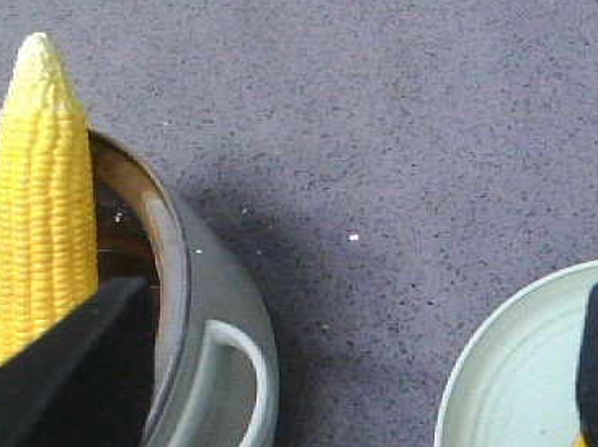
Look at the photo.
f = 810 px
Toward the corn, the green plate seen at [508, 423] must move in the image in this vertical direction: up.
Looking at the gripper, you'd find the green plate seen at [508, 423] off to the right in this shot.
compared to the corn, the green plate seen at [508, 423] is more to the right in this shot.
